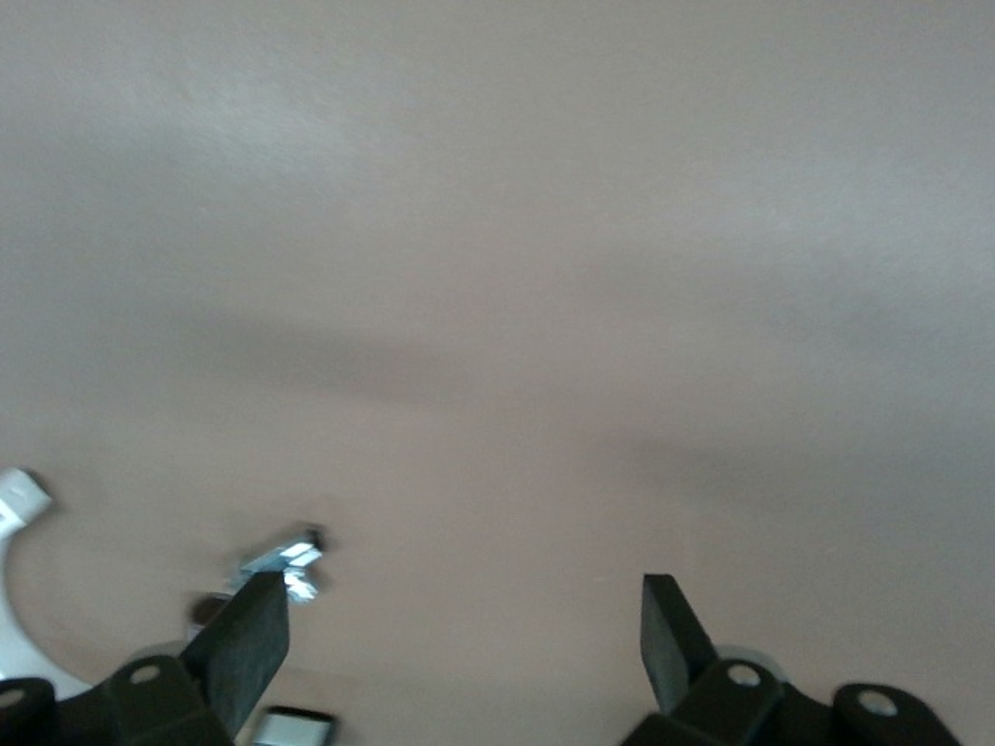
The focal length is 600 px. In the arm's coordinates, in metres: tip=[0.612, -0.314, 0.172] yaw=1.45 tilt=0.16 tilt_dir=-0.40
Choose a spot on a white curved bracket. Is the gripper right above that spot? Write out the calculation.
White curved bracket: at (22, 498)
Where the gripper would land: (497, 413)
Error right in the picture: about -0.285 m
Error up in the picture: about -0.049 m
Picture right, in the arm's axes = (cos(yaw), sin(yaw)) = (cos(1.45), sin(1.45)) = (0.121, 0.993)
Picture up, in the arm's axes = (-sin(yaw), cos(yaw)) = (-0.993, 0.121)
Move = error right * picture right + error up * picture up = -0.285 * (0.121, 0.993) + (-0.049) * (-0.993, 0.121) = (0.014, -0.289) m
New position = tip + move = (0.612, -0.314) + (0.014, -0.289) = (0.626, -0.603) m
Distance to move = sqrt(0.014^2 + (-0.289)^2) = 0.289 m
Lined up (within 0.02 m)? 0.289 >= 0.02, so no
